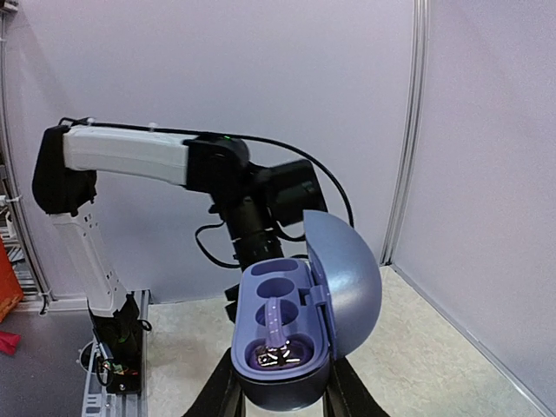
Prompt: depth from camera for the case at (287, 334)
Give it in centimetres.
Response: around 7.6 centimeters

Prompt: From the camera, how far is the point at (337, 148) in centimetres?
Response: around 72.8 centimeters

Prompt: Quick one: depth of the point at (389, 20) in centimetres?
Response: around 62.7 centimeters

